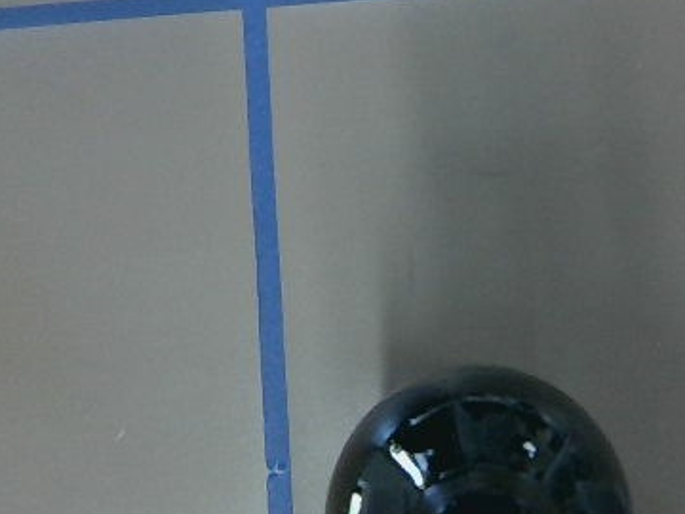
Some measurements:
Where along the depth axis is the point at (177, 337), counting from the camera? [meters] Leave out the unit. 0.371
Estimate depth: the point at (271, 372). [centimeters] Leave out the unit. 36.6
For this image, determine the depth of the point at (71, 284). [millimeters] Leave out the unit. 378
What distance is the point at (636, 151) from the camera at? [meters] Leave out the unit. 0.358
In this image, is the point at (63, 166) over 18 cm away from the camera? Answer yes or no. Yes
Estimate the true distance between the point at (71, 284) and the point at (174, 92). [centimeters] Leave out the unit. 9.1
